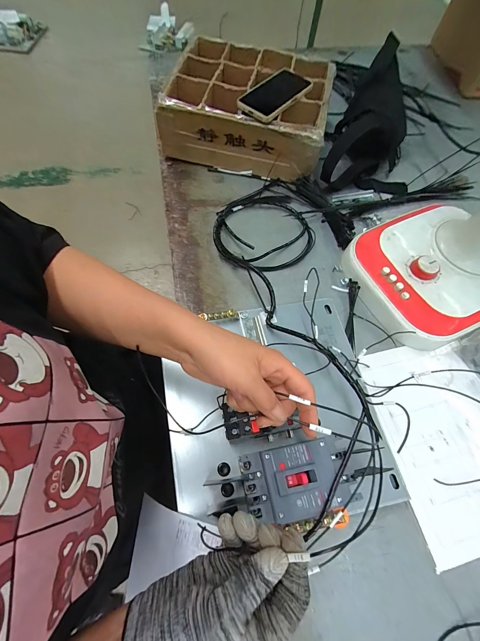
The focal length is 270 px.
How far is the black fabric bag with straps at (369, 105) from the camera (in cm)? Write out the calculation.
Endpoints: (390, 31), (390, 194)
Actual span: about 36.6 cm
Span in the image = 194 - 31 = 163 px
Depth = focal length * actual span / span in the image = 270 * 36.6 / 163 = 60.6 cm
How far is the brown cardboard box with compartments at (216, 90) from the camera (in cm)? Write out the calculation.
Endpoints: (159, 94), (326, 124)
Actual span: about 38.9 cm
Span in the image = sqrt((326 - 159)^2 + (124 - 94)^2) = 170 px
Depth = focal length * actual span / span in the image = 270 * 38.9 / 170 = 61.8 cm
